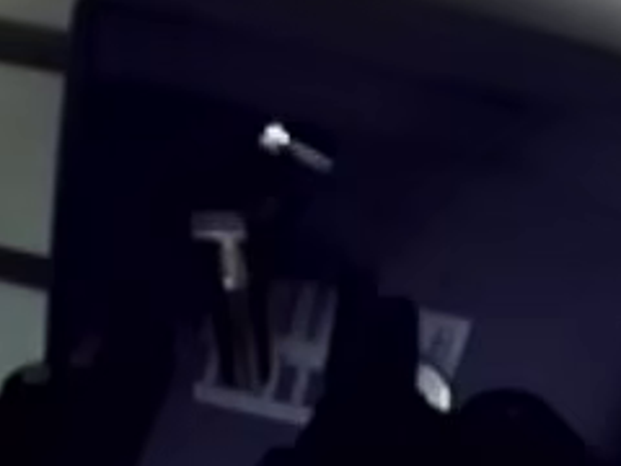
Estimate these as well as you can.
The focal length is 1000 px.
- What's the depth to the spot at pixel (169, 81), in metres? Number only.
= 0.145
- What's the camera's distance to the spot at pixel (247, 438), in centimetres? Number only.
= 21.1
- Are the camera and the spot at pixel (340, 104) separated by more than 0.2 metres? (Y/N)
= N.
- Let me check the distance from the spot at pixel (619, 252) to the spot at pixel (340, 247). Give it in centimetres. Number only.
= 5.1
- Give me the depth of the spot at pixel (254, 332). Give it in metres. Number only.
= 0.184
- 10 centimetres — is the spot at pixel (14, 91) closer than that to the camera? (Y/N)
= N.
